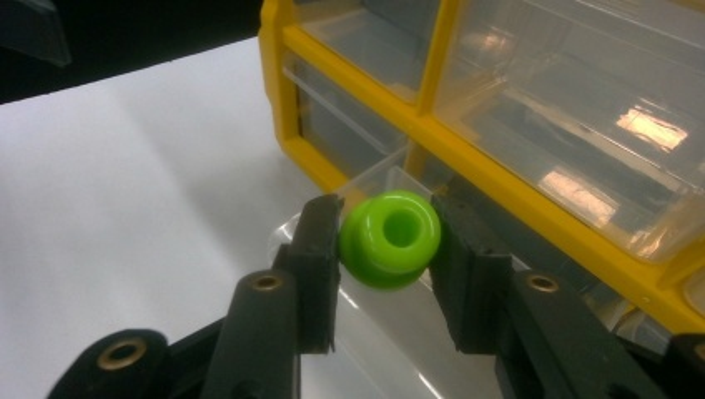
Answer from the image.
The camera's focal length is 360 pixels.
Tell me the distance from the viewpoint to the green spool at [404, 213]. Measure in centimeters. approximately 8.7 centimeters
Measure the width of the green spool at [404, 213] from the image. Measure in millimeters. approximately 25 millimeters
